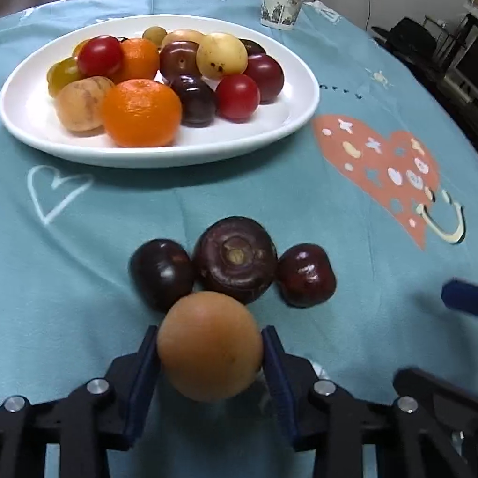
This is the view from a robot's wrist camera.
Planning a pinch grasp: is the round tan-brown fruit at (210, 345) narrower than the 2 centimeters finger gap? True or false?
false
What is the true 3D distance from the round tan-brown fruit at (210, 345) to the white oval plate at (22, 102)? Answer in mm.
217 millimeters
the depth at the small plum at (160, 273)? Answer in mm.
120 millimeters
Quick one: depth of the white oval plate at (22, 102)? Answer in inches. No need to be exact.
6 inches
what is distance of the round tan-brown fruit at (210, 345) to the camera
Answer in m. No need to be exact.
0.10 meters
